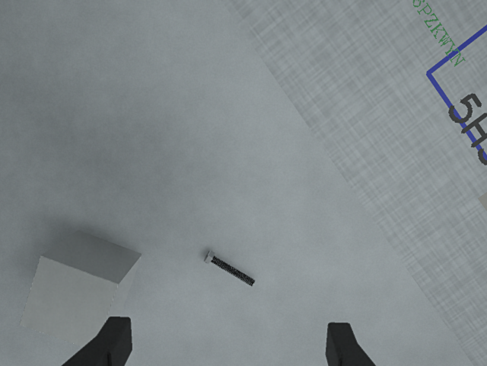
### how far forward must the claw go to be level with the bolt
About 10.2 centimetres.

### Compute the lateral displacement of the spot at pixel <23, 293> from the center of the fingertips.
Left by 14.4 centimetres.

### how far is the spot at pixel <23, 293> in front of gripper along the direction its pointing
About 10.6 centimetres.

### If the end effector travels 8 centimetres straight along where it's pointed, does it stop short of the spot at pixel <462, 235>? Write 1 for yes and 0 for no.
1

